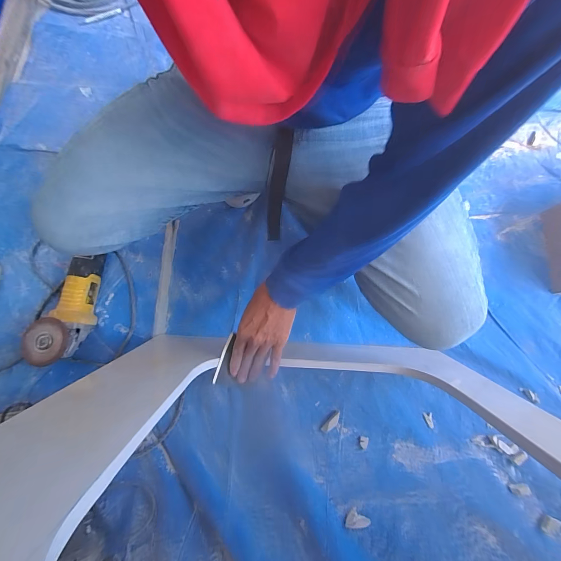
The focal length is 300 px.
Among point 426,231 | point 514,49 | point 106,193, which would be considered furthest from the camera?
point 106,193

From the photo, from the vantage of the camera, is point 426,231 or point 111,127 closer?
point 426,231

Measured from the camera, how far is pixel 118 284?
25.99 inches

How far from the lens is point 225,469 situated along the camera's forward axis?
59.3 centimetres

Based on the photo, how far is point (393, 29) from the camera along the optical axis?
18.0 centimetres

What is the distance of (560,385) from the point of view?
0.633 metres

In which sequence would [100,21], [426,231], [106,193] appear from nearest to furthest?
[426,231] < [106,193] < [100,21]

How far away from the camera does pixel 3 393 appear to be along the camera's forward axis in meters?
0.611

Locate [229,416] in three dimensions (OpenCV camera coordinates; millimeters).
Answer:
(-104, 277, 604)

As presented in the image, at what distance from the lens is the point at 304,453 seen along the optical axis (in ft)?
1.987

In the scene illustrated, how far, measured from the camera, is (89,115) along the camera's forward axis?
77.9cm

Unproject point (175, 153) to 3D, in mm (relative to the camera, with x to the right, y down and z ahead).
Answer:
(-154, -186, 435)

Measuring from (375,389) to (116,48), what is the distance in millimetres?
1101

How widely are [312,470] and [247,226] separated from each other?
1.762ft

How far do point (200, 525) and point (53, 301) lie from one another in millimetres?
558

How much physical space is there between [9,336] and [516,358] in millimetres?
1093

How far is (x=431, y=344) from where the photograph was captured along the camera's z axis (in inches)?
15.98

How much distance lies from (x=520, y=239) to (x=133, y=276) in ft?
2.966

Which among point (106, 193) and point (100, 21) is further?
point (100, 21)

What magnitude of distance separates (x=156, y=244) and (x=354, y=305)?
0.469 m

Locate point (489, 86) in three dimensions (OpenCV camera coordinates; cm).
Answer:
(13.5, -12.5, 19.1)

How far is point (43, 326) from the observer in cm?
55.5

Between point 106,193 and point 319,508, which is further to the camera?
point 319,508
